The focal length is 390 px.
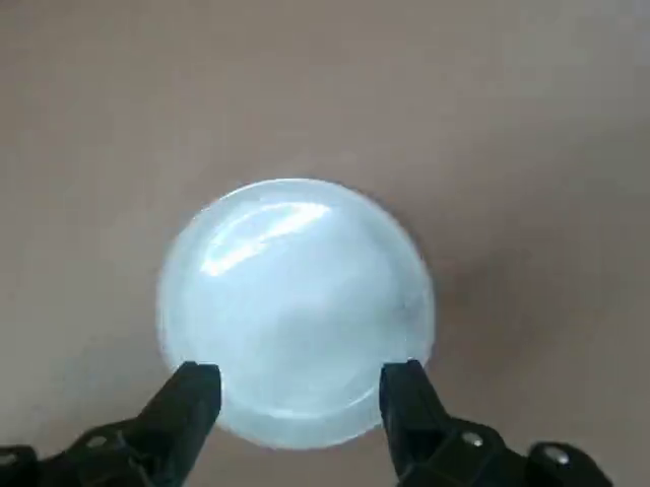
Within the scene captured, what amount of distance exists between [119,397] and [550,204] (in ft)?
1.126

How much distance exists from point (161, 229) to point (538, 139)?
0.268m

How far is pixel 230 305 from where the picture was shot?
28.3 cm

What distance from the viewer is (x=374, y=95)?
26.5cm

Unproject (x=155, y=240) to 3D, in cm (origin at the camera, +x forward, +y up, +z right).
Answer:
(28.7, 0.5, -12.6)

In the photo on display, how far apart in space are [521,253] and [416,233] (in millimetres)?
71

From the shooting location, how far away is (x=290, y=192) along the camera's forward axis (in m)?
0.269

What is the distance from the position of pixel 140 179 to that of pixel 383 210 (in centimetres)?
17.6

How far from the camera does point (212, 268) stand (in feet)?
0.924

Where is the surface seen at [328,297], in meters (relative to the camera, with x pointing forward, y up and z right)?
(0.276, -0.035, 0.000)

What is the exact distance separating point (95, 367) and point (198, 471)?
11.2 centimetres

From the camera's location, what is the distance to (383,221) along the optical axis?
26.4 centimetres

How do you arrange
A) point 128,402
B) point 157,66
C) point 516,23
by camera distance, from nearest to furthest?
1. point 516,23
2. point 157,66
3. point 128,402

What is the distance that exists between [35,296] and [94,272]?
5.4 cm

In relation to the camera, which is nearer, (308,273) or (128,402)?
(308,273)

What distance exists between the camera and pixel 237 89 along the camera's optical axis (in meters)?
0.273

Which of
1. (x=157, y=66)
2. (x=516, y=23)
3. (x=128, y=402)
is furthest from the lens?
(x=128, y=402)

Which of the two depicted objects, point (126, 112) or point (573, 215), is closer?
point (573, 215)

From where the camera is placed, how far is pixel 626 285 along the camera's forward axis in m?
0.261

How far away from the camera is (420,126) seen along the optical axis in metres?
0.264

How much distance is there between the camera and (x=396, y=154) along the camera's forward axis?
0.875 feet

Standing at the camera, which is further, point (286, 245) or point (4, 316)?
point (4, 316)

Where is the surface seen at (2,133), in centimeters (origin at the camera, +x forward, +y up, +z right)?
(29.1, 8.5, -24.3)
